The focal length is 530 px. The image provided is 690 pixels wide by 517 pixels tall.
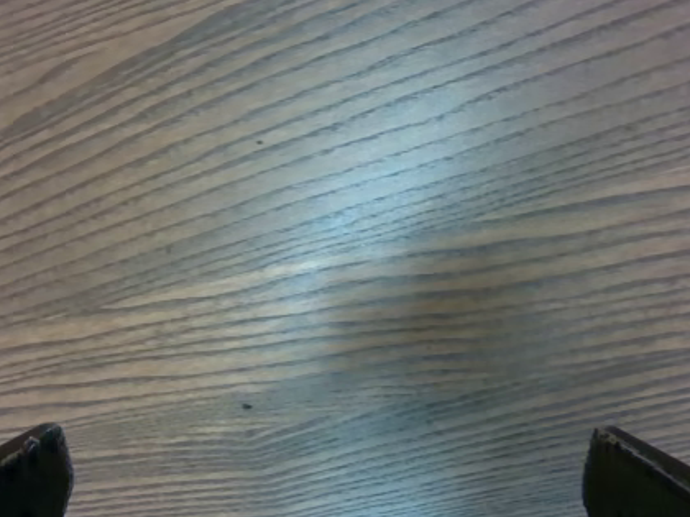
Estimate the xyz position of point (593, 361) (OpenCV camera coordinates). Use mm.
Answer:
(105, 44, 229)

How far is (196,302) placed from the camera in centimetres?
25.0

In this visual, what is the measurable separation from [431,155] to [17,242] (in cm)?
20.7

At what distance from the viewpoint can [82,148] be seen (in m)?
0.252

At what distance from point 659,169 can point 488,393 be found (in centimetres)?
11.6

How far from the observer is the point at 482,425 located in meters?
0.237

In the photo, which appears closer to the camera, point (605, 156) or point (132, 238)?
point (605, 156)

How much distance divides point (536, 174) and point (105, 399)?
0.228 metres

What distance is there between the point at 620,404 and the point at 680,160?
0.104 metres

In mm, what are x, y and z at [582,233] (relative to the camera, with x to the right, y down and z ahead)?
(99, -10, 226)

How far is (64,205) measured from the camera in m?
0.255

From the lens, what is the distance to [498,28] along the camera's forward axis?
0.738 ft

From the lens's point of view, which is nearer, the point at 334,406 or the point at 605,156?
the point at 605,156

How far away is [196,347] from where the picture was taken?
0.251 m

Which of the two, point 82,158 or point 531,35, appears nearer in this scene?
point 531,35

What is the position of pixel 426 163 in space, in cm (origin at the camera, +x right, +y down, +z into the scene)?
(3.5, -4.1, 23.2)

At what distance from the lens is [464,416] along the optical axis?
0.237m

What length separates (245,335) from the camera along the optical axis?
248 millimetres

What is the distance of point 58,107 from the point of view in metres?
0.252

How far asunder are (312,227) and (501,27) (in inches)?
4.57

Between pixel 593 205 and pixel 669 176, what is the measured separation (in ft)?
0.102
